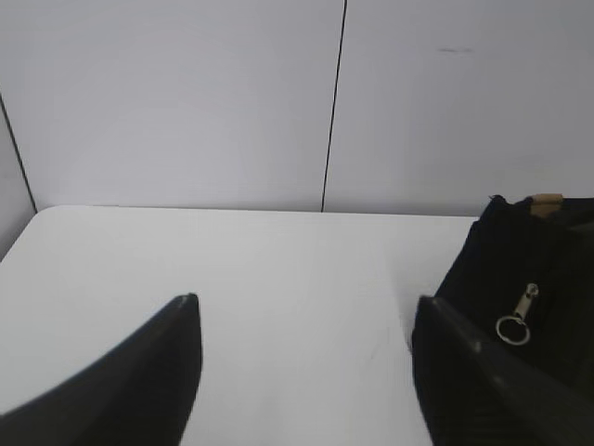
How far is the spot at pixel (482, 343) away from the bag near (501, 279), in centimetres?
29.6 cm
What depth does the camera see the spot at pixel (156, 299) at, in centimetres?
49.8 cm
